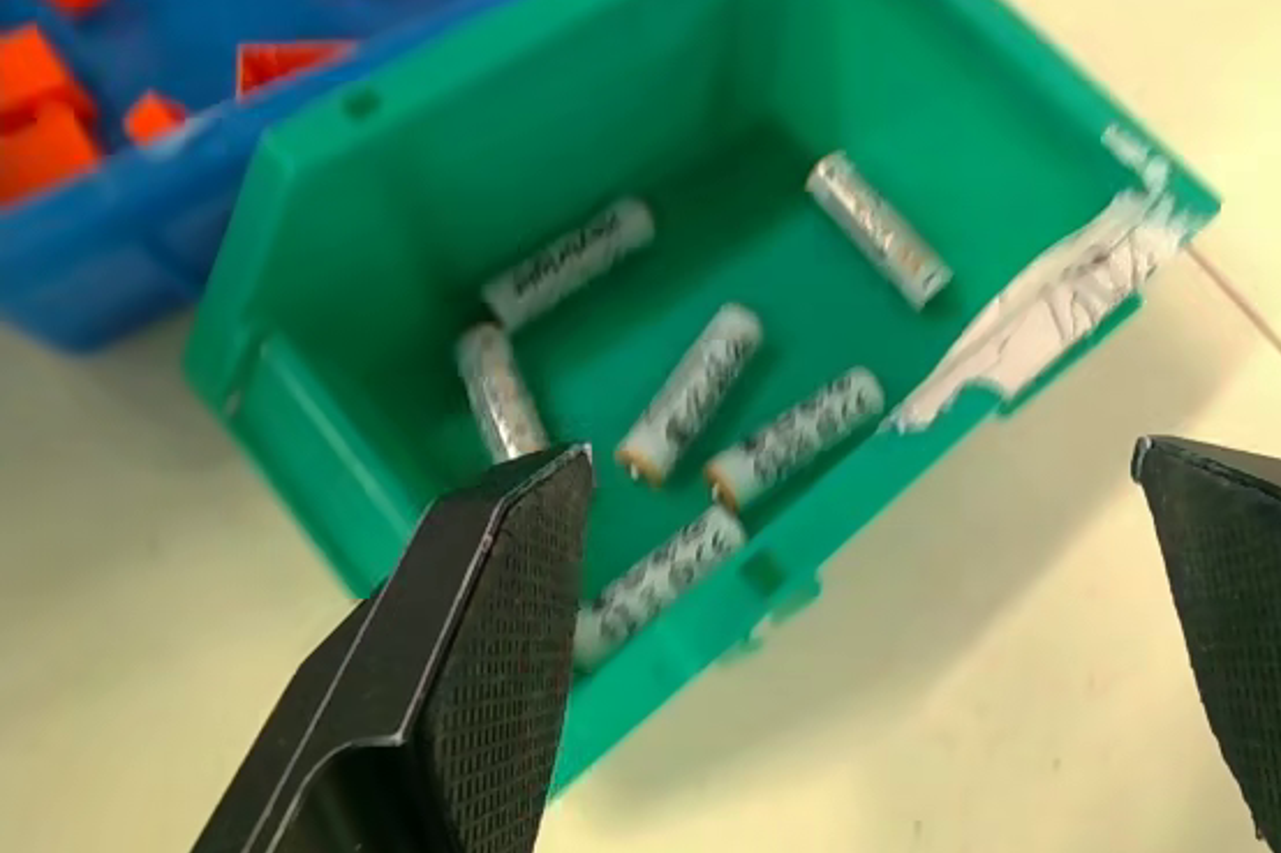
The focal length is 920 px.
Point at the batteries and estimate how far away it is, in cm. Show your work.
Pixel: (687, 387)
Opposite edges: (634, 474), (750, 313)
Size in the image = √((750 - 634)² + (474 - 313)²) = 198 px
Real size ≈ 5.2 cm
Depth = focal length × real size / size in the image = 920 × 5.2 / 198 = 24.2 cm
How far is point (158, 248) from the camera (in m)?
0.189
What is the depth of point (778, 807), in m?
0.200
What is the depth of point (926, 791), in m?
0.205
